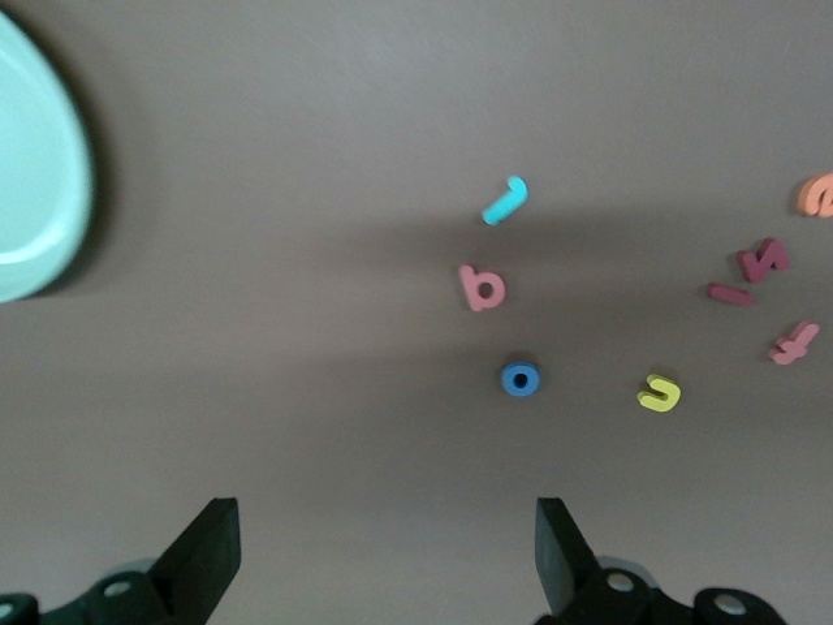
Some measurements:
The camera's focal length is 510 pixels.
> Determine the lateral and vertical displacement of the end effector required to align it with the green plate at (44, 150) in the gripper's frame. Use a full sentence.
Relative to where the gripper currently aims, the green plate lies 22.5 centimeters to the left and 15.4 centimeters up.
> From this vantage point, how far off is the green plate? Use a full sentence.
Relative to the camera, the green plate sits at a depth of 31.3 centimeters.
